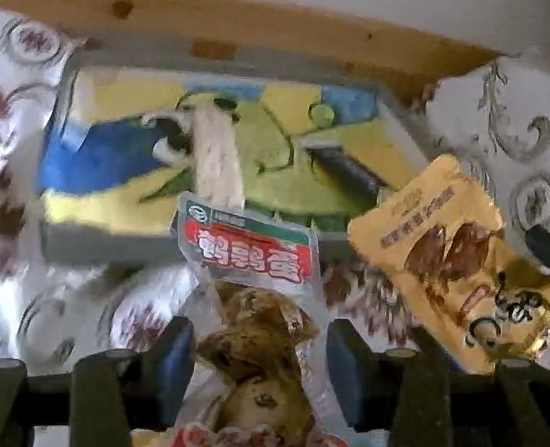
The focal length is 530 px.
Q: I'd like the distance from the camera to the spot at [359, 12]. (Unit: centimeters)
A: 64.1 cm
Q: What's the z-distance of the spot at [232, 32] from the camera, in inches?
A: 21.9 in
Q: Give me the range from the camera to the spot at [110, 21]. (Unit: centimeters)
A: 51.4 cm
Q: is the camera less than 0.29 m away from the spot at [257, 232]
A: yep
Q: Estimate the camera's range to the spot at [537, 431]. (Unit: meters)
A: 0.066 m
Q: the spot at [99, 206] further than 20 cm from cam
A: yep
